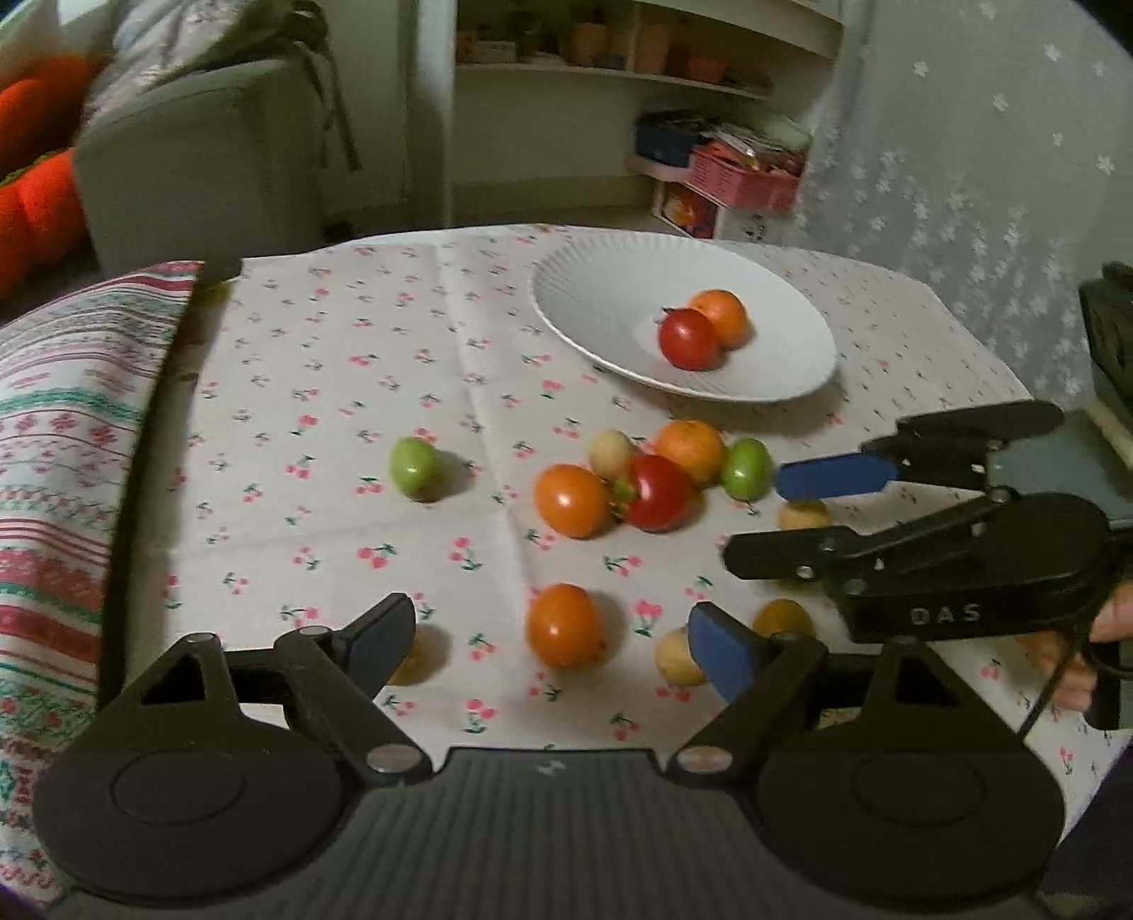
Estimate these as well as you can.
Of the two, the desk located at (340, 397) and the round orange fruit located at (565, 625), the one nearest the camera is the round orange fruit.
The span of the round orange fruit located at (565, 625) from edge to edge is 29 mm.
